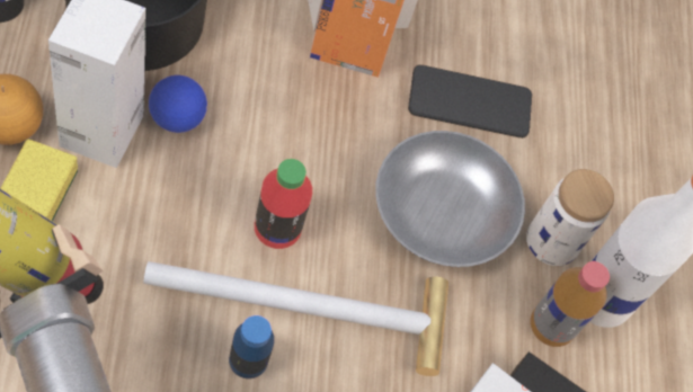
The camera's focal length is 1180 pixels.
What is the depth value of the bottle near column 654, row 243?
[A] 0.38 m [B] 0.68 m [C] 1.19 m
C
The surface at column 317, row 205: less than 0.6 m from camera?
[A] No [B] Yes
A
Is distance camera to the surface at column 600, row 127 smaller than 3 m?
[A] No [B] Yes
B
